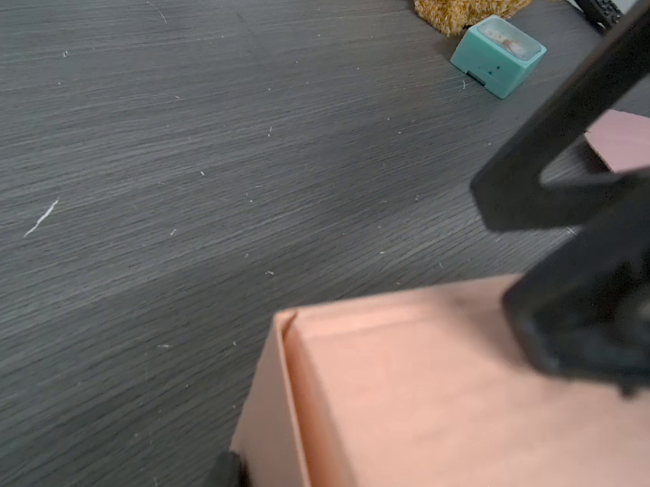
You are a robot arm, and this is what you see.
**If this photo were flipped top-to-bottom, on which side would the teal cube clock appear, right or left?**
right

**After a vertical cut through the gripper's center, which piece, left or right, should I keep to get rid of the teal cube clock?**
left

